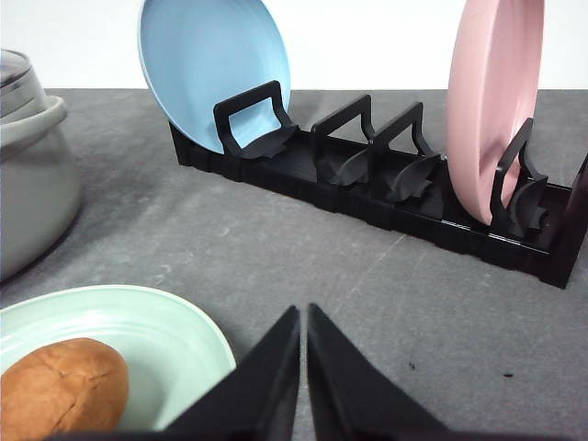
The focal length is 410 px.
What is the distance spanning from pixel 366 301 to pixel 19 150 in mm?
263

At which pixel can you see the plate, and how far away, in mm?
(175,335), 260 mm

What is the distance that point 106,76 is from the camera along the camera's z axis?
0.78 m

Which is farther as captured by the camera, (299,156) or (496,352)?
(299,156)

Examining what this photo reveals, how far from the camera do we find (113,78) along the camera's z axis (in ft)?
2.55

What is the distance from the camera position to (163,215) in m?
0.40

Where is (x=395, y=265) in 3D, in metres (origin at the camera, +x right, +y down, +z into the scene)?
(0.073, 0.036, 0.325)

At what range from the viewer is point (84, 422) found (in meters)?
0.18

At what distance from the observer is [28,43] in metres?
0.77

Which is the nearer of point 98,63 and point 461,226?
point 461,226

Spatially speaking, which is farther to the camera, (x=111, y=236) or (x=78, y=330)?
(x=111, y=236)

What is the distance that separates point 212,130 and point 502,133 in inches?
11.52

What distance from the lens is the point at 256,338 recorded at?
271 millimetres

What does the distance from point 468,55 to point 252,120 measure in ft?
1.00

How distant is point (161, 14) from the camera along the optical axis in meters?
0.41

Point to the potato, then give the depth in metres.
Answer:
[63, 387], 0.183 metres

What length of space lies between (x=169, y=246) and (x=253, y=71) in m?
0.26

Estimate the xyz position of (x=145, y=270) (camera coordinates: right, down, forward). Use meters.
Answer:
(-0.125, 0.041, 0.333)

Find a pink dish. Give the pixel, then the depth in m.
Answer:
(491, 102), 0.344 m

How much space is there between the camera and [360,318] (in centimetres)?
28.1
